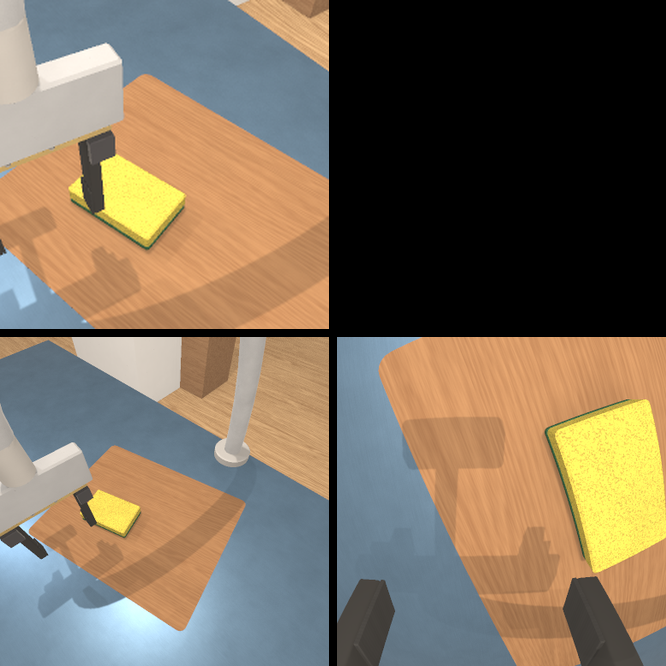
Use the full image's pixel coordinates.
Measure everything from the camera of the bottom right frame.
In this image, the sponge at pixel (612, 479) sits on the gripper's right.
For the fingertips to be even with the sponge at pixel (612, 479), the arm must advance 52 mm.
